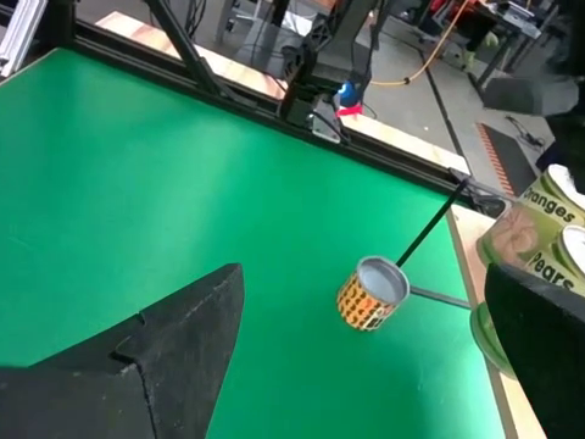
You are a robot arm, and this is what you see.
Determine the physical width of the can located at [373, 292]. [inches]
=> That'd be about 2.3 inches.
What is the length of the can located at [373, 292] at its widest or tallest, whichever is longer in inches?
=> Best guess, 3.3 inches.
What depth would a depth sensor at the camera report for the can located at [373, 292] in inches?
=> Roughly 16.6 inches.
